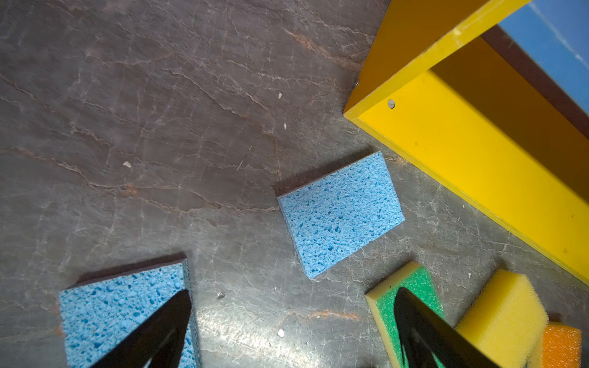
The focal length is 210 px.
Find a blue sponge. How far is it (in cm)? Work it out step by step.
Location: (338, 212)
Edge pixels: (326, 176), (359, 248)
Span in pixels = sqrt((359 - 326)^2 + (248 - 176)^2) = 79 px
True span: about 7.5 cm
Depth = focal length * true span / span in pixels = 210 * 7.5 / 79 = 19.9 cm
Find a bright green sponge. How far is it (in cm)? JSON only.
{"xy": [412, 277], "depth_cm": 21.3}
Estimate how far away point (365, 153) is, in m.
0.231
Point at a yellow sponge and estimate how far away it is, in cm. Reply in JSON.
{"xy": [502, 325], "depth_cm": 23.3}
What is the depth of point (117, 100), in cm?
16.8
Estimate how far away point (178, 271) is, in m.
0.157
